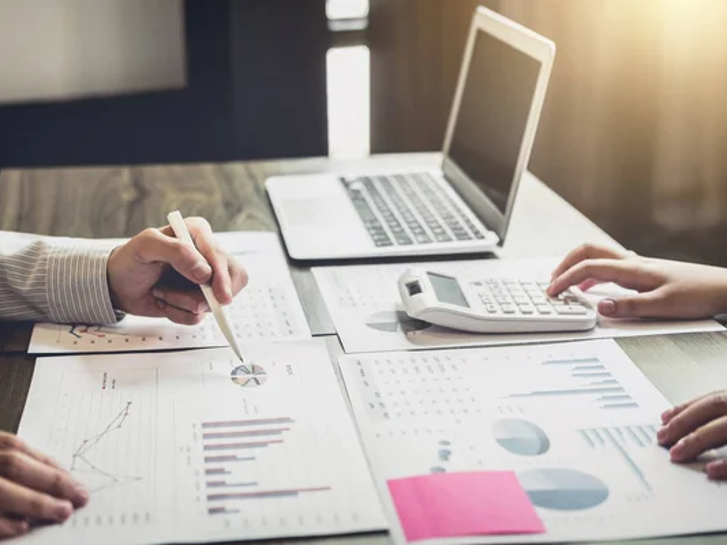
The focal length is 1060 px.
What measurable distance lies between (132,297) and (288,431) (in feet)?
1.11

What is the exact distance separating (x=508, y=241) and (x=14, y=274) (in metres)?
0.64

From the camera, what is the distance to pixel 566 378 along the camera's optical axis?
1.03m

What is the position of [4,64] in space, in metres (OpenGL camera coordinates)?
(-0.86, 0.50, -2.52)

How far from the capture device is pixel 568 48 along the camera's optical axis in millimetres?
2222

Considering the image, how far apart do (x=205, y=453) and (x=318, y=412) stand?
0.12m

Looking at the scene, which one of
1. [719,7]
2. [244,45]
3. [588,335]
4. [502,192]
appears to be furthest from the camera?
[244,45]

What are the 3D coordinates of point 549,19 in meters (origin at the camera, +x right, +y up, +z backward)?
(0.39, 0.53, -2.23)

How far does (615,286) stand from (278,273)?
1.35 feet

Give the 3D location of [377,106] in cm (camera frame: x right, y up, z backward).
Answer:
(3, 42, -267)

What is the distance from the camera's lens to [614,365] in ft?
3.47

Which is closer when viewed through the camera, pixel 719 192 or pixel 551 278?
pixel 551 278

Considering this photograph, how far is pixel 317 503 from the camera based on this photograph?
2.68 feet

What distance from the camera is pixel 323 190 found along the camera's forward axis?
64.9 inches

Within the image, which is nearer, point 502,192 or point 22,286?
point 22,286

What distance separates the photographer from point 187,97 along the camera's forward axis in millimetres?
2628

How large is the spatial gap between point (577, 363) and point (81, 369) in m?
0.50

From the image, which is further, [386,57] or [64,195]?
[386,57]

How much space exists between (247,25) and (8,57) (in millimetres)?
576

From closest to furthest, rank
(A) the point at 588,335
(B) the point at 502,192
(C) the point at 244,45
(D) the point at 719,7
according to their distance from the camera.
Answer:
(A) the point at 588,335 < (B) the point at 502,192 < (D) the point at 719,7 < (C) the point at 244,45

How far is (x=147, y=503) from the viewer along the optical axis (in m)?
0.81

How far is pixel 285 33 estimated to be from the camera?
252 cm

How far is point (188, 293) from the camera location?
3.83 feet
